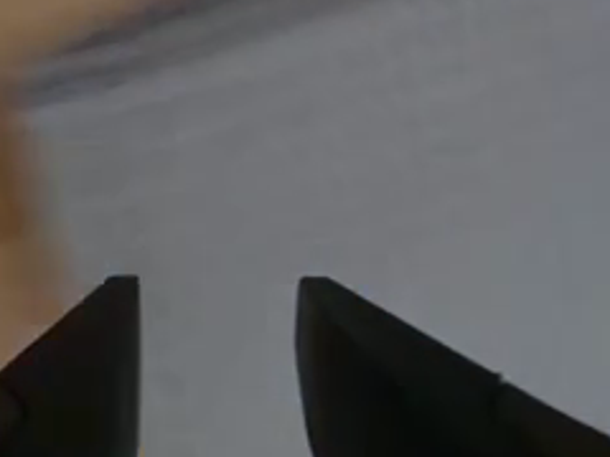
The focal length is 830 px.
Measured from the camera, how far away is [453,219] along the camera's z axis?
191 millimetres

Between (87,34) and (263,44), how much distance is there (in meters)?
0.04

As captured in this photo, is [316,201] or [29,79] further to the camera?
[316,201]

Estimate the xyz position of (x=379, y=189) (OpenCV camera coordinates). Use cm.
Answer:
(1.5, -0.9, 18.0)

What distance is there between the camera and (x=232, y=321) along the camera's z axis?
167mm

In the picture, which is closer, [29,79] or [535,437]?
[535,437]

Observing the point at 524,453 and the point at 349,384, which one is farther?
the point at 349,384

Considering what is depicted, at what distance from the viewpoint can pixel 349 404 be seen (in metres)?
0.09

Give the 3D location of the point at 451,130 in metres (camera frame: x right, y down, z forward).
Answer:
(0.031, -0.022, 0.187)

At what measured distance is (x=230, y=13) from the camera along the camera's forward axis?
0.520 feet

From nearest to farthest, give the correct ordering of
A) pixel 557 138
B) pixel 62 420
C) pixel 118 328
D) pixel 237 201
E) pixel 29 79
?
pixel 62 420 < pixel 118 328 < pixel 29 79 < pixel 237 201 < pixel 557 138

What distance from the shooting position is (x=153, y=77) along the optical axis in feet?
0.50

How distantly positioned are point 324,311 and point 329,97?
8.4 cm

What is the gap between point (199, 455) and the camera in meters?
0.17

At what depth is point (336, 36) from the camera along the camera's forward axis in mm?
171

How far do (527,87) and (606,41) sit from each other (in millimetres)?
25

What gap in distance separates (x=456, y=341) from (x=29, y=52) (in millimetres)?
114

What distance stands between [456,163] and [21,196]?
0.10 metres

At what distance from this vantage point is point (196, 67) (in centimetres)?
15.7

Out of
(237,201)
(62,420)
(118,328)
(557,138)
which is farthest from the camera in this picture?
(557,138)

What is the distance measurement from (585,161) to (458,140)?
0.121 feet

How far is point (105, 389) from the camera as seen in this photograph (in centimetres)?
7.5

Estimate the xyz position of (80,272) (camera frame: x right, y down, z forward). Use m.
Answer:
(-0.042, 0.008, 0.151)
